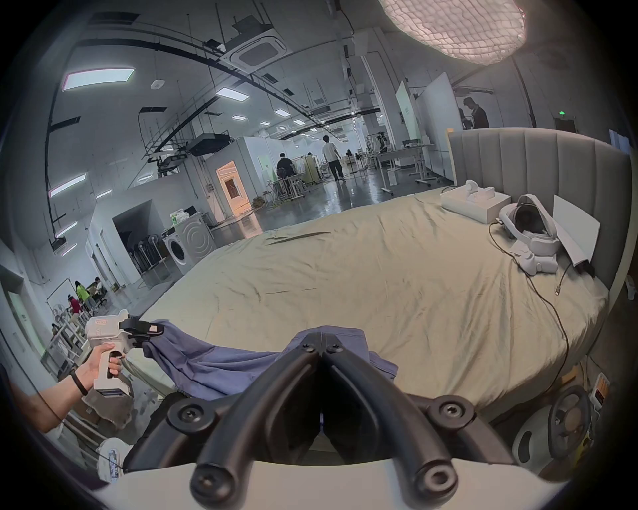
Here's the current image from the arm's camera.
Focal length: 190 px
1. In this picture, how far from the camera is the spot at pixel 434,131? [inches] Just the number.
102.6
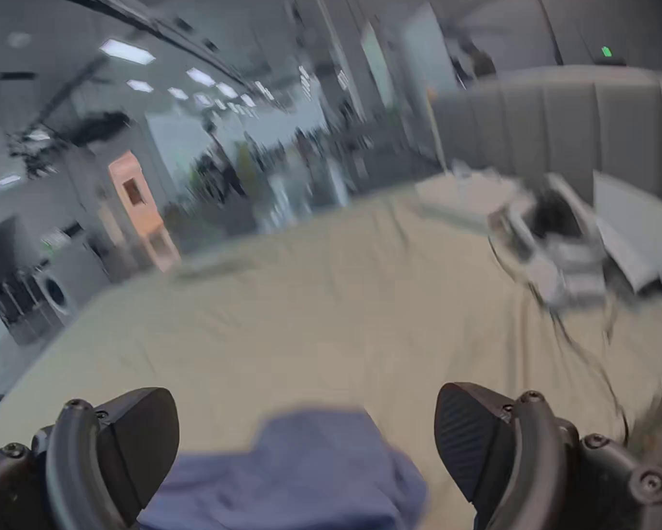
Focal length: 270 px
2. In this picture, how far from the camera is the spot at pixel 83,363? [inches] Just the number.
23.6
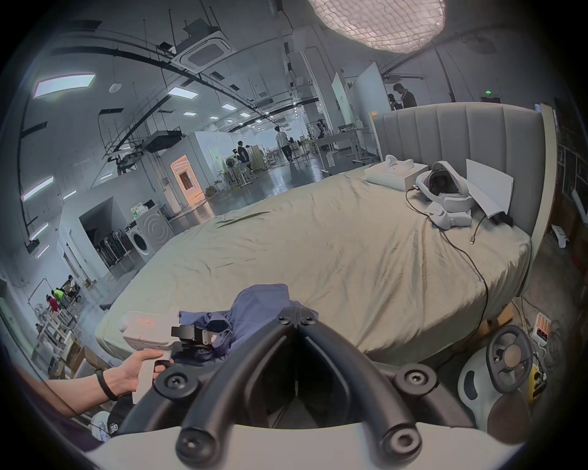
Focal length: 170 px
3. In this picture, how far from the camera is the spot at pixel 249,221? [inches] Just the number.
36.5
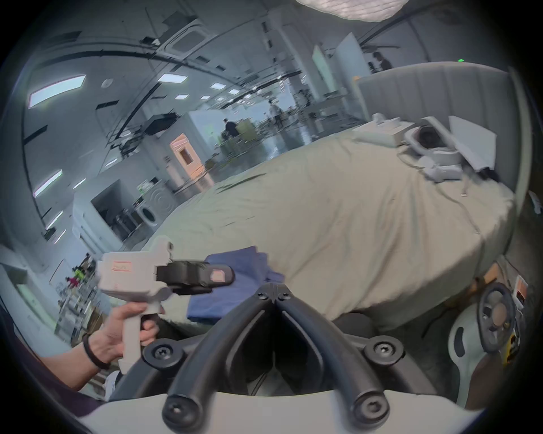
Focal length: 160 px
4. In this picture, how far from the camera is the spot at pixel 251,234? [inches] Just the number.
19.4
